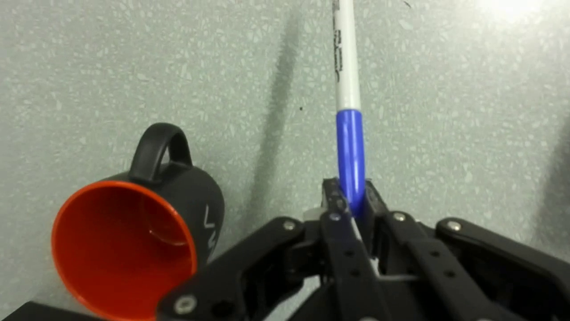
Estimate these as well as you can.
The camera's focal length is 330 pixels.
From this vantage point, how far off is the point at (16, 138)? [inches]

The point at (16, 138) sits about 10.9 inches away.

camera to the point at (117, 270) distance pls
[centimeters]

The camera is 22.5 centimeters from the point at (117, 270).

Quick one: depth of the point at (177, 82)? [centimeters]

25.1 centimeters from the camera.

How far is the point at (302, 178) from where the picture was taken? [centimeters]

It's roughly 25.5 centimeters from the lens.

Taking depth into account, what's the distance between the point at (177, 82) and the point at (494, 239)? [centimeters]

Somewhere around 22.6 centimeters.

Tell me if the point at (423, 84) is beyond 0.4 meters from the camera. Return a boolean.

false

